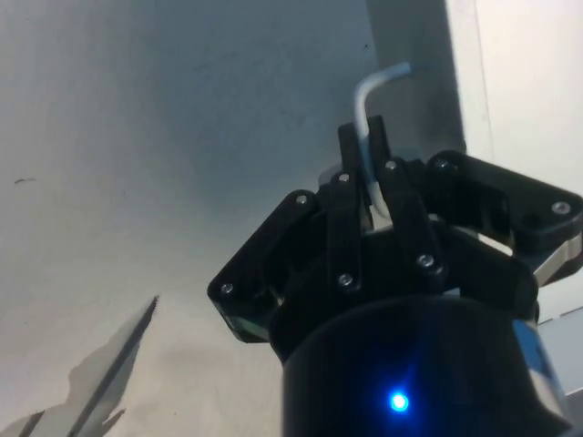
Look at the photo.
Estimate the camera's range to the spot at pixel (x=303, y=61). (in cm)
approximately 49.7cm

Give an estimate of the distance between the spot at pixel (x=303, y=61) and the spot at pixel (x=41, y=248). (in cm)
approximately 28.2cm

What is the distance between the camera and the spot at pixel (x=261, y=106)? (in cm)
approximately 49.8cm

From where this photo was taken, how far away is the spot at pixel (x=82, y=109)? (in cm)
approximately 45.6cm

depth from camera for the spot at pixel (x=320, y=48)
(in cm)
approximately 49.7cm

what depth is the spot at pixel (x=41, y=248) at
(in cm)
approximately 48.0cm

